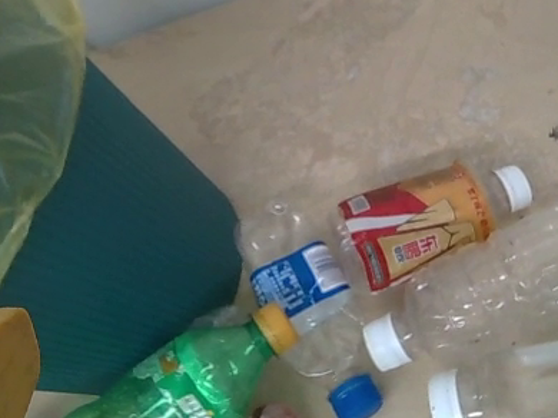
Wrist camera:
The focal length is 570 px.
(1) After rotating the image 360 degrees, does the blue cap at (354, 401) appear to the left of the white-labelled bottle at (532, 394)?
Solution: yes
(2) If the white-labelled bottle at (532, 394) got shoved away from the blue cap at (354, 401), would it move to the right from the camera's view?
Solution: yes
